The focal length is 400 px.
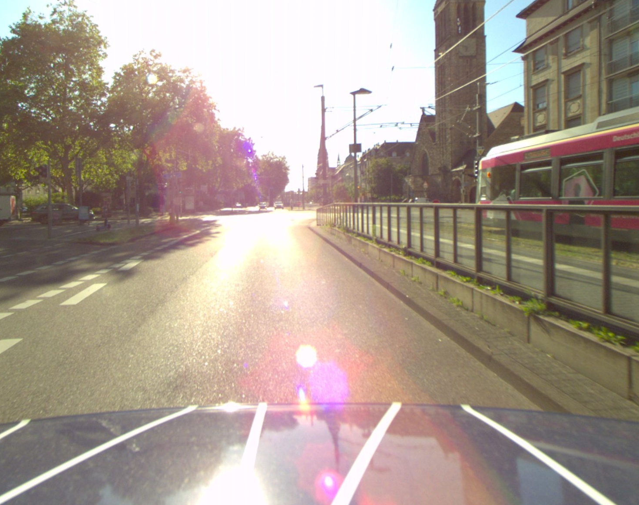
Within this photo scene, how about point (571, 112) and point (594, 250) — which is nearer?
point (594, 250)

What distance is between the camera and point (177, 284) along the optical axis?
25.5ft

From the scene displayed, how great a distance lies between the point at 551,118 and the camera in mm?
35805

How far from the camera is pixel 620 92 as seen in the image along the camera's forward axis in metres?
29.4

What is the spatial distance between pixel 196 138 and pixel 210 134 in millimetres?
4301

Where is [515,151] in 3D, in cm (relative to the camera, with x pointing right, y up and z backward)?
(658, 357, -1450)

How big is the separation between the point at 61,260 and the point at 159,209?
47.0 metres

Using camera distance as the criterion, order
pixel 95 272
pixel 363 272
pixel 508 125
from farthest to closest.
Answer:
pixel 508 125 > pixel 95 272 > pixel 363 272

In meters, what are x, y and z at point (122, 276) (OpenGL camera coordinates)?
(-4.52, -0.55, -8.53)

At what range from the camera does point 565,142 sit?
1208cm

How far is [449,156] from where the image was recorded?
80209 millimetres

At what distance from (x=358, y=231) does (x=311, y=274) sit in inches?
128

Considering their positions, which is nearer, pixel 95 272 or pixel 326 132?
pixel 95 272

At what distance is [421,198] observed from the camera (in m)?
82.4

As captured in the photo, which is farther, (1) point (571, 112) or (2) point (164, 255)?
(1) point (571, 112)

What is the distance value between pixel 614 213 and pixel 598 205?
47 cm

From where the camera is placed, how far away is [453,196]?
80299mm

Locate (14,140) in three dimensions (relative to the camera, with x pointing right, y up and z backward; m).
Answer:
(-30.84, 11.11, -34.78)

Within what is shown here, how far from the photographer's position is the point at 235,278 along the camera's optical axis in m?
8.30

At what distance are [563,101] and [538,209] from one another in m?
27.1

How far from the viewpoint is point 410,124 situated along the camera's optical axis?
24.7 metres

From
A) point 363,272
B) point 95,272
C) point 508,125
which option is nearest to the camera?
point 363,272

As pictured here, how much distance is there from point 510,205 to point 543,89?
28599 millimetres
